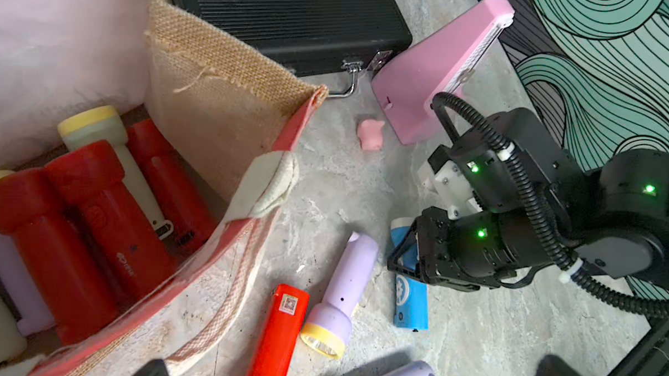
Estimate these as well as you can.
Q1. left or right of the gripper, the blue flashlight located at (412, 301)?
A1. Right, as far as I can tell.

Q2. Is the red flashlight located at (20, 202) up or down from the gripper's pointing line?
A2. You'd move down.

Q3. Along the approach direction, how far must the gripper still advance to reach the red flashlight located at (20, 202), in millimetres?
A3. Roughly 160 millimetres ahead of the tips.

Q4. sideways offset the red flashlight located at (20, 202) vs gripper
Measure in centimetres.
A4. I'd say 23.4 centimetres to the left.

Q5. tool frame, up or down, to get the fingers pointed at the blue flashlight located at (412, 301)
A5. Go down.

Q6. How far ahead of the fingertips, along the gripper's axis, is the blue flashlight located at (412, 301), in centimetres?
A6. Close to 24.4 centimetres.

